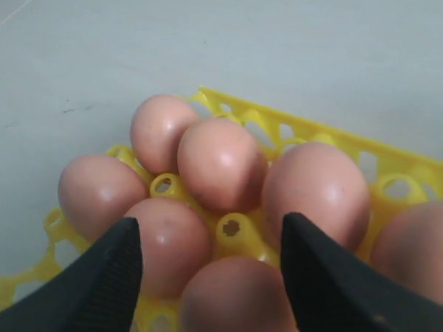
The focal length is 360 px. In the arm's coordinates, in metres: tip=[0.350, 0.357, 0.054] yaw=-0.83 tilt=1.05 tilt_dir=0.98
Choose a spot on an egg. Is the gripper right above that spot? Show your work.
Egg: pixel (232, 296)
Where the gripper would land: (221, 254)
Error right in the image ≈ 0.006 m
Error up in the image ≈ -0.016 m
Image right, in the arm's axes = (cos(yaw), sin(yaw)) = (cos(-0.83), sin(-0.83)) = (0.675, -0.738)
Image up, in the arm's axes = (-sin(yaw), cos(yaw)) = (0.738, 0.675)
Move = error right * image right + error up * image up = 0.006 * (0.675, -0.738) + (-0.016) * (0.738, 0.675) = (-0.008, -0.015) m
New position = tip + move = (0.350, 0.357) + (-0.008, -0.015) = (0.342, 0.342) m
Length of the move = sqrt((-0.008)^2 + (-0.015)^2) = 0.017 m
Lined up (within 0.02 m)? 0.017 < 0.02, so yes
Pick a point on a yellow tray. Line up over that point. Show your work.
Yellow tray: pixel (303, 129)
Where the gripper would land: (221, 254)
Error right in the image ≈ 0.034 m
Error up in the image ≈ 0.077 m
Image right, in the arm's axes = (cos(yaw), sin(yaw)) = (cos(-0.83), sin(-0.83)) = (0.675, -0.738)
Image up, in the arm's axes = (-sin(yaw), cos(yaw)) = (0.738, 0.675)
Move = error right * image right + error up * image up = 0.034 * (0.675, -0.738) + 0.077 * (0.738, 0.675) = (0.080, 0.027) m
New position = tip + move = (0.350, 0.357) + (0.080, 0.027) = (0.430, 0.384) m
Length of the move = sqrt(0.080^2 + 0.027^2) = 0.084 m
Lined up to begin with (within 0.02 m)? 0.084 >= 0.02, so no
